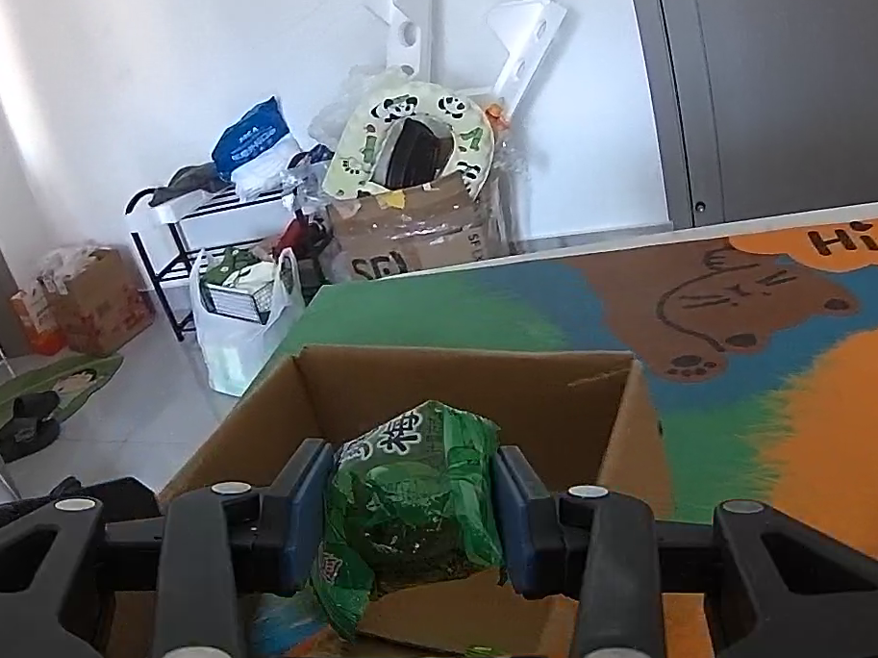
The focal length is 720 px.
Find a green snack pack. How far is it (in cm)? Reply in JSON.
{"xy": [407, 501], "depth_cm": 12.2}
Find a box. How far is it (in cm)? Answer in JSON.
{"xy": [417, 228], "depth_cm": 175.5}
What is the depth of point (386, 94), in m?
1.59
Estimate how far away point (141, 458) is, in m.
1.78
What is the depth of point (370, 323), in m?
0.55
